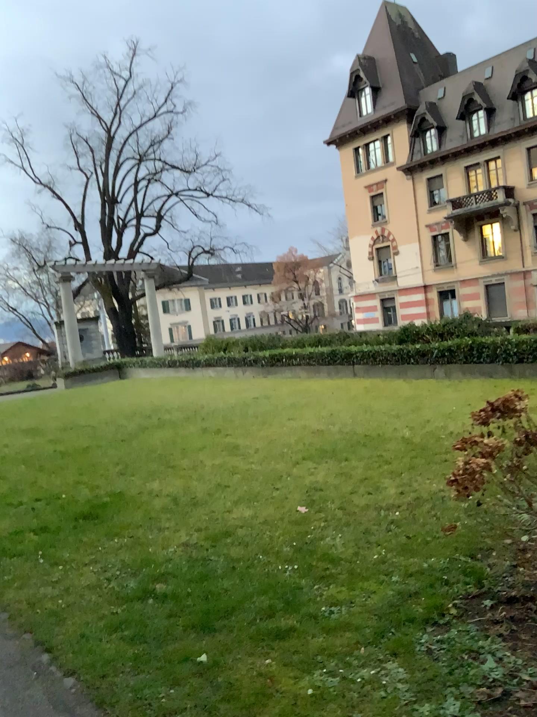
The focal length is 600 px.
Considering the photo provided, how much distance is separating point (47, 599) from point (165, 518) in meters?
1.33

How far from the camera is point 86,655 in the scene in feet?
9.53

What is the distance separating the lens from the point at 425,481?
15.8ft

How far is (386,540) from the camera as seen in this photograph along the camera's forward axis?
3.79 meters

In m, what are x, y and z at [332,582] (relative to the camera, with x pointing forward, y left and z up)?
(3.33, -0.37, -1.29)

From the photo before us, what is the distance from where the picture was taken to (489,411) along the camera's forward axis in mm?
3092

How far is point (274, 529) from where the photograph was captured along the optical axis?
169 inches

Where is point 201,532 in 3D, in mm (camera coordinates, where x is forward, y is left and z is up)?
(4430, 490, -1347)

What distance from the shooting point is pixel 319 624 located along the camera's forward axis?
2.89 meters

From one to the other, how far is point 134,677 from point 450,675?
1.36m

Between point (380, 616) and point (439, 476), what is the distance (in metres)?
2.24

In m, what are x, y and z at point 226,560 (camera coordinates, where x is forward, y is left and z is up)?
(3.85, 0.26, -1.35)

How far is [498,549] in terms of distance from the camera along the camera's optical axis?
291 centimetres

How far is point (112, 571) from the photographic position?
12.8 ft

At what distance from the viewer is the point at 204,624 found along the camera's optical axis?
3.07 meters
